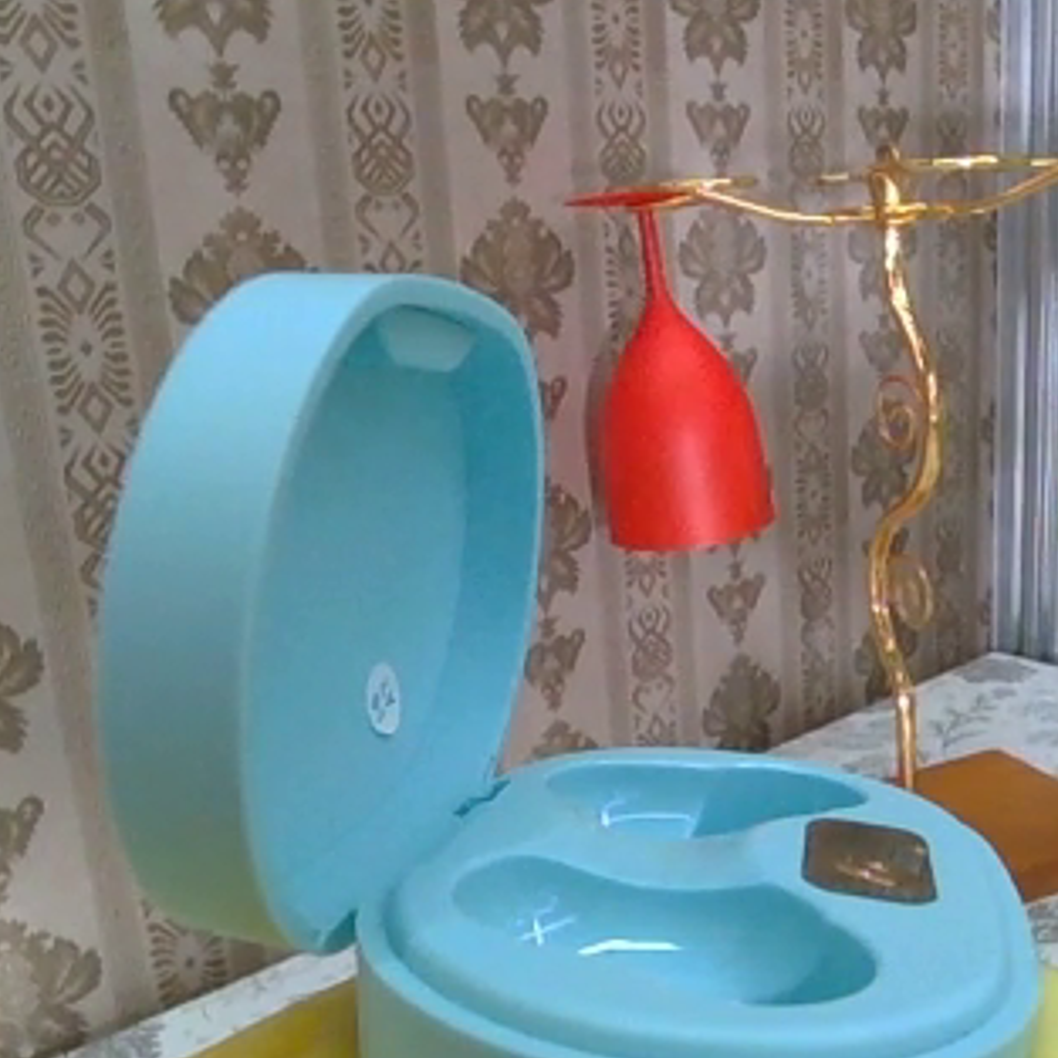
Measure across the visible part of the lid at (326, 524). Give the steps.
Actual size ≈ 3.8 cm
Opposite edges: (274, 942), (358, 274)
Apparent size = √((358 - 274)² + (942 - 274)²) = 673 px
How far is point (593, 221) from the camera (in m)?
0.675
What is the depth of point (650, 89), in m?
0.688
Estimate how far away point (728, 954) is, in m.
0.082
